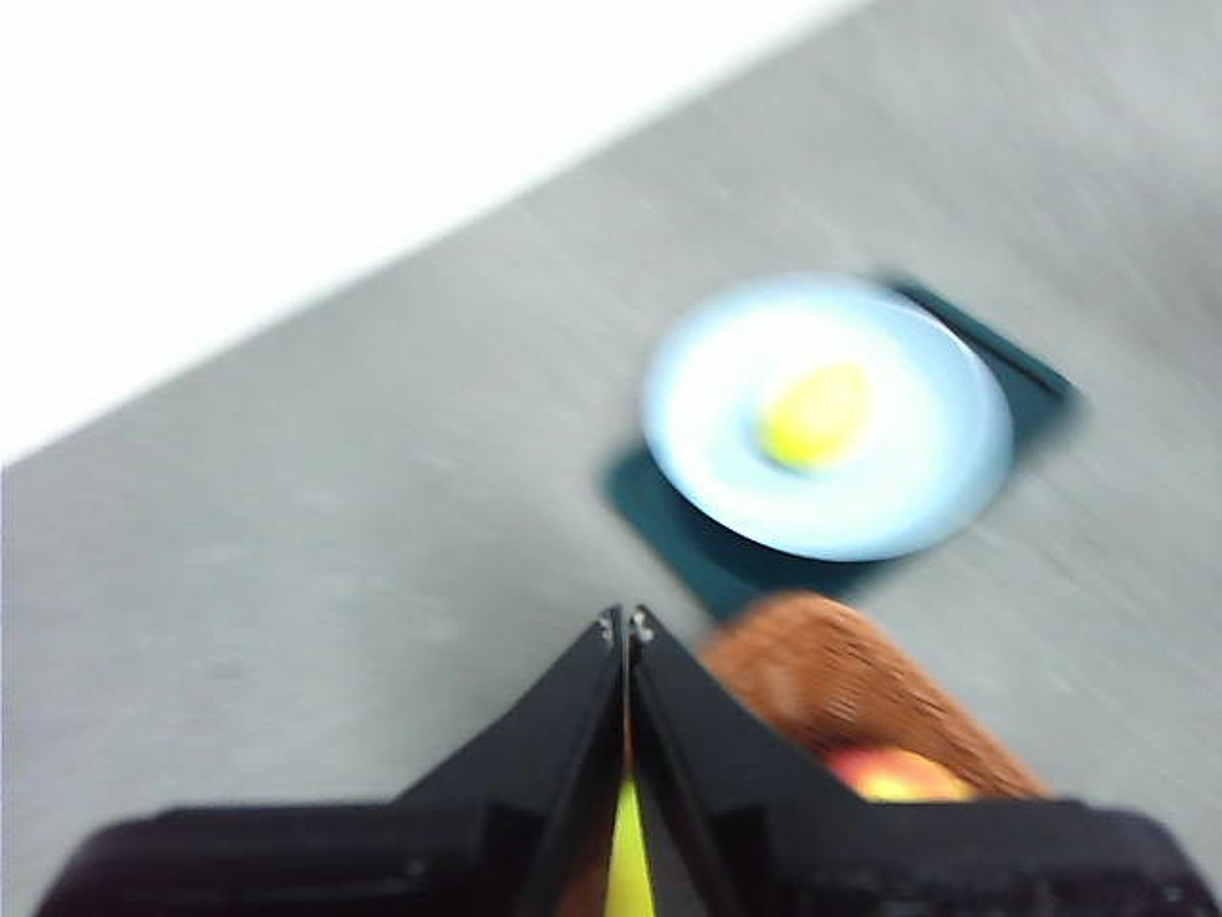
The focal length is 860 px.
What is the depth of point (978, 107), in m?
0.71
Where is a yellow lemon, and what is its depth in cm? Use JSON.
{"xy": [812, 421], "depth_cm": 48.4}
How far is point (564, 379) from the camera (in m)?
0.61
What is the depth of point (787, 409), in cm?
48.8
